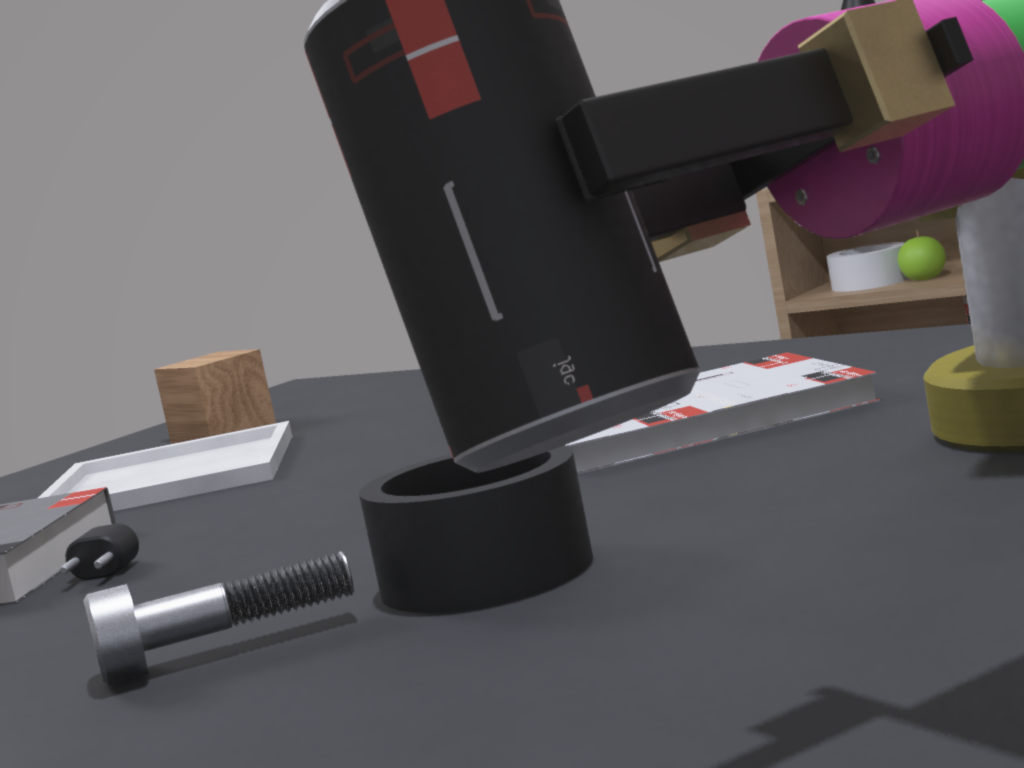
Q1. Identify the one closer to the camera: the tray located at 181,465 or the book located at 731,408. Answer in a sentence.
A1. Depth-wise, of the tray located at 181,465 and the book located at 731,408, the nearer is the book.

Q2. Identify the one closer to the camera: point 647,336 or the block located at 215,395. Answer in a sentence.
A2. Depth-wise, of point 647,336 and the block located at 215,395, the nearer is point 647,336.

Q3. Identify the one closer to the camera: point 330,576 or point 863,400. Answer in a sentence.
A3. Depth-wise, of point 330,576 and point 863,400, the nearer is point 330,576.

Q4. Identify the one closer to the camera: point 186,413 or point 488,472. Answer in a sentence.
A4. Depth-wise, of point 186,413 and point 488,472, the nearer is point 488,472.

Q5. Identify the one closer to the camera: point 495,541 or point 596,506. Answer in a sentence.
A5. Depth-wise, of point 495,541 and point 596,506, the nearer is point 495,541.

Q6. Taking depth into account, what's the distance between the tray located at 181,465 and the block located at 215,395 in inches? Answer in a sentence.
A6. The direct distance between the tray located at 181,465 and the block located at 215,395 works out to 4.1 in.

